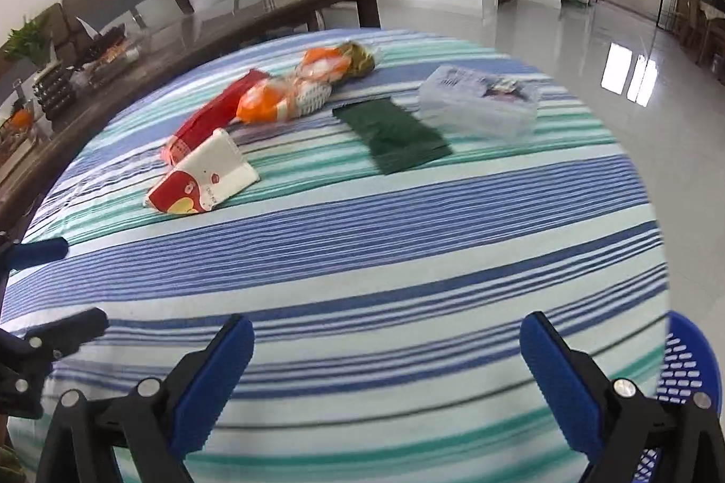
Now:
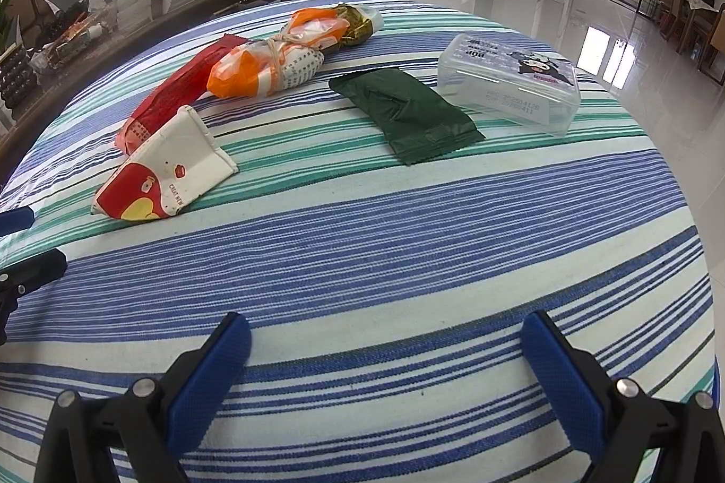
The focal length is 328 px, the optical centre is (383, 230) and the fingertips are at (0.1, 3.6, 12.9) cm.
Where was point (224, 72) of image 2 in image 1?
[249, 102]
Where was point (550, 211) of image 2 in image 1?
[498, 207]
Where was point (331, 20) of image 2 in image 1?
[336, 58]
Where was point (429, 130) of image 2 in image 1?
[406, 147]
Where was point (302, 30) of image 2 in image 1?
[312, 68]
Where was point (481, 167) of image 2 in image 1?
[447, 174]
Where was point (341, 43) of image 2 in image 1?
[346, 76]
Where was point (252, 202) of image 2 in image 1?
[269, 201]
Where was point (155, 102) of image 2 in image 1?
[194, 125]
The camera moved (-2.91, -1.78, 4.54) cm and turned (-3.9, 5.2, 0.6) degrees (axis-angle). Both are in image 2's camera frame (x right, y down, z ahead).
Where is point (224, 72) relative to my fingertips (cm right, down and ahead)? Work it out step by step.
Same point in image 1: (249, 102)
Lens distortion: too large to triangulate
Estimated depth ≈ 17.2 cm
Right of the camera ≈ -10.1 cm
Down from the camera ≈ -10.0 cm
Offset = (right, down, depth) − fingertips = (-10.1, -10.0, 17.2) − (0.1, 3.6, 12.9) = (-10.2, -13.6, 4.3) cm
Between the fingers? no
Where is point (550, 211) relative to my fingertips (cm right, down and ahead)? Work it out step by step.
Same point in image 1: (498, 207)
Lens distortion: too large to triangulate
Estimated depth ≈ 14.4 cm
Right of the camera ≈ 8.1 cm
Down from the camera ≈ -0.9 cm
Offset = (right, down, depth) − fingertips = (8.1, -0.9, 14.4) − (0.1, 3.6, 12.9) = (8.0, -4.5, 1.5) cm
Between the fingers? no
